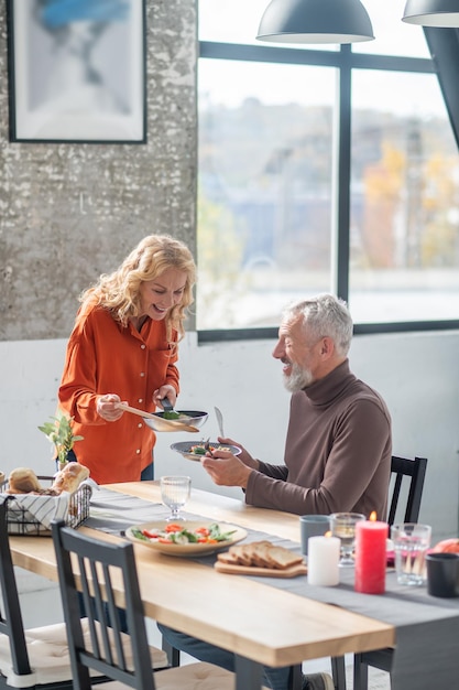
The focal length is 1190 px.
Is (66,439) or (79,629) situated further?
(66,439)

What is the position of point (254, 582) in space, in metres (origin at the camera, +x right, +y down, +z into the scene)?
(0.05, 0.47, 2.36)

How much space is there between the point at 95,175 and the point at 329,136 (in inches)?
50.8

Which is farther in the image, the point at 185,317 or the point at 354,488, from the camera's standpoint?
the point at 185,317

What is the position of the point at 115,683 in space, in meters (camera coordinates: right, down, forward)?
(-0.25, 0.74, 2.59)

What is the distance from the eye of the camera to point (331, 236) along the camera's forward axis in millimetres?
5445

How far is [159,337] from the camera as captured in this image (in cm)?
374

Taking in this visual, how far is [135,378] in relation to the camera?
12.1ft

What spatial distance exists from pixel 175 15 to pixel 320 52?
0.84 metres

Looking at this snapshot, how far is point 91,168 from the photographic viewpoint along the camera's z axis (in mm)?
4570

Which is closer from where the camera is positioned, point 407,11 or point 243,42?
point 407,11

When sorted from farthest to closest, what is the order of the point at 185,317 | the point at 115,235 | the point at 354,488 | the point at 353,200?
the point at 353,200
the point at 115,235
the point at 185,317
the point at 354,488

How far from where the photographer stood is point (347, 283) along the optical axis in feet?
17.9

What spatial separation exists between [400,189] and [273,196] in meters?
0.75

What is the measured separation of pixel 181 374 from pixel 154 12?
4.69ft

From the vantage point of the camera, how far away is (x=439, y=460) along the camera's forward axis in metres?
5.68

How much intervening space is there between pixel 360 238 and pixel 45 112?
1.74 m

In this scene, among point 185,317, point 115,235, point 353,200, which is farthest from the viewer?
point 353,200

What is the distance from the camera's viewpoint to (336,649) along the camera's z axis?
2.04 m

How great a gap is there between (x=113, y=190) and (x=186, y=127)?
0.41 m

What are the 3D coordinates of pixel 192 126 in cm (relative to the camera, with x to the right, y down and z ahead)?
(-15, -88, 478)

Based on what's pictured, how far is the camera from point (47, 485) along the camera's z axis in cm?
302

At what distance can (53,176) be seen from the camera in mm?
4500
